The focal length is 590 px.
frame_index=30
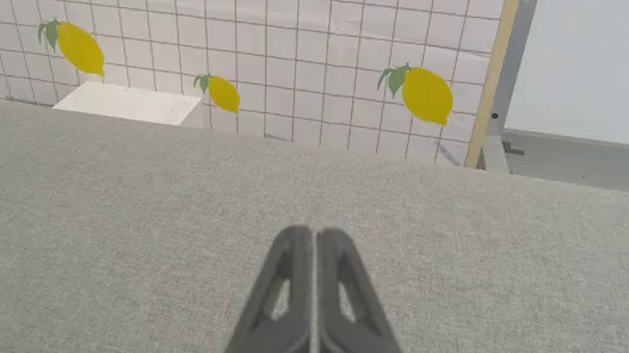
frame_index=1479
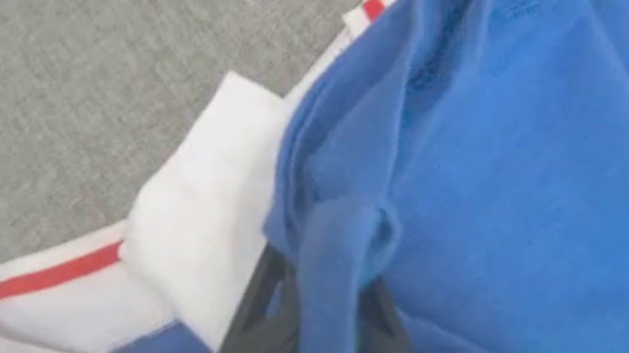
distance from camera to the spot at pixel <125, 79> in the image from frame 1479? Close to 14.5 cm.
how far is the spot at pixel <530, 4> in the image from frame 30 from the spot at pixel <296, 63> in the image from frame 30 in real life Estimated: 36.2 cm.
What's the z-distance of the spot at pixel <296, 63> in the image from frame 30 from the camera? Approximately 85.5 cm.
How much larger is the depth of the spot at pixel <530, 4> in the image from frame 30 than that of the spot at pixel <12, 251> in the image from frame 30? Approximately 58.7 cm.
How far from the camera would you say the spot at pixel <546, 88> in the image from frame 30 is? That's 97.8 cm.
